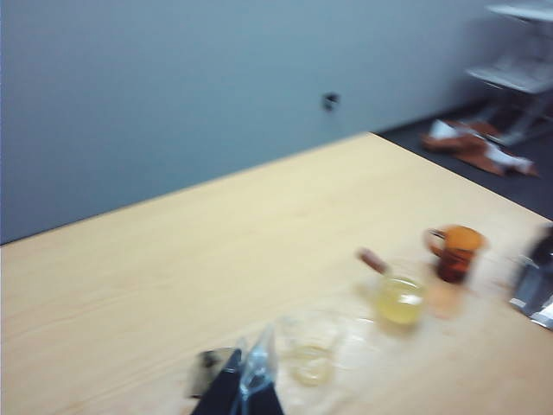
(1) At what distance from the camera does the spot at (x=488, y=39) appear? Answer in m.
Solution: 2.66
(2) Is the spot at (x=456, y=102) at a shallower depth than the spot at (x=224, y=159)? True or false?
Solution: False
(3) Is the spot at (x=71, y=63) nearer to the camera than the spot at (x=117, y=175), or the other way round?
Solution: spot at (x=71, y=63)
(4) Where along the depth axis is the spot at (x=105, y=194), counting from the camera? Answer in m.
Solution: 1.68
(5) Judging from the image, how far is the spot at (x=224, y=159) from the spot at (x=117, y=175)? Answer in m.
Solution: 0.50
